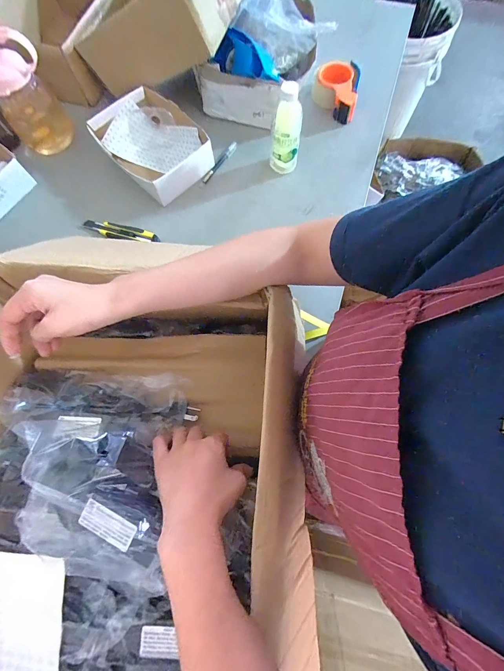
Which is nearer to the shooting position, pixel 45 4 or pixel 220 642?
pixel 220 642

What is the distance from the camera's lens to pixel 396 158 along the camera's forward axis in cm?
111.1

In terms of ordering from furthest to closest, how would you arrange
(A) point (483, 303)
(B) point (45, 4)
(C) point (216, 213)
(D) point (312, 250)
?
(B) point (45, 4), (C) point (216, 213), (D) point (312, 250), (A) point (483, 303)

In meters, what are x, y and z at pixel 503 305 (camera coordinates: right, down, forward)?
(0.156, -0.018, 0.188)

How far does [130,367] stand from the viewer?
45.3 cm

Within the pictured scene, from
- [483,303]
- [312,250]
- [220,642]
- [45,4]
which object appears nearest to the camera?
[483,303]

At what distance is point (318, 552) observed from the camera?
70.0 cm

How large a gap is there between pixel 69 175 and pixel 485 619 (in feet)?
3.066

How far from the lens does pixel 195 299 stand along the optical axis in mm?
360

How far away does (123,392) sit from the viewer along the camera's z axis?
1.407 feet

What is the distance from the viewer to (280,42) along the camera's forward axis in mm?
667

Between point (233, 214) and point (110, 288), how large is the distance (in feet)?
1.303

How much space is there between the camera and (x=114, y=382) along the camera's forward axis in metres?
0.439

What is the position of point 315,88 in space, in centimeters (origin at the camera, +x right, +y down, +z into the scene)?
(14.6, -56.4, 69.5)

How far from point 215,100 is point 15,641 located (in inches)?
38.01

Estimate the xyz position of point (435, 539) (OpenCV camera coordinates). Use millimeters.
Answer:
(107, 119, 178)

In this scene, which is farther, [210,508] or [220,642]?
[210,508]

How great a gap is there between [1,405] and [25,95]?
25.79 inches

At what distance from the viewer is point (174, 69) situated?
677 mm

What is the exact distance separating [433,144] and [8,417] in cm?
153.0

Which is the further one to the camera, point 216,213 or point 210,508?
point 216,213

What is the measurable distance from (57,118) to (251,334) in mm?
753

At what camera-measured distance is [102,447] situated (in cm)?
32.5
